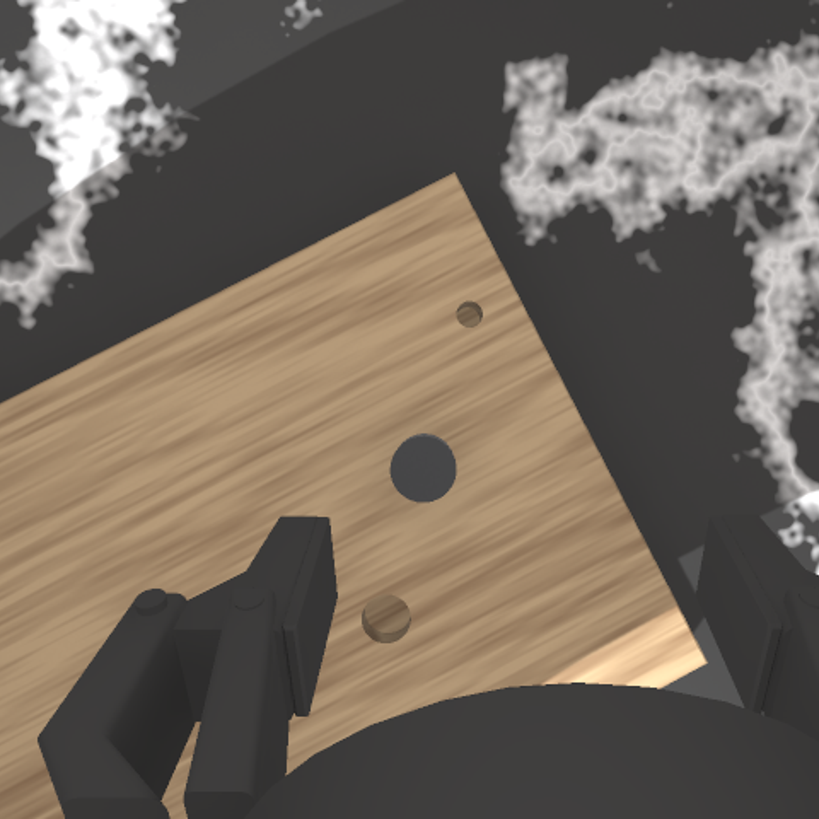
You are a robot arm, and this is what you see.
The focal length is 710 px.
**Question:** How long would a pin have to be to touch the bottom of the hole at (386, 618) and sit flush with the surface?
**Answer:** 0.3 inches.

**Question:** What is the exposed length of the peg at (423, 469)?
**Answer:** 0.5 inches.

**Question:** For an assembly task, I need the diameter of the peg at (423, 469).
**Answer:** 0.6 inches.

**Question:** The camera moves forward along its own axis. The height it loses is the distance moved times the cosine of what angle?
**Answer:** 2°.

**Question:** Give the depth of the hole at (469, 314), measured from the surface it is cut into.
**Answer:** 0.4 inches.

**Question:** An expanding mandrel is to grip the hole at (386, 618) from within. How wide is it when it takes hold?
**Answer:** 0.5 inches.

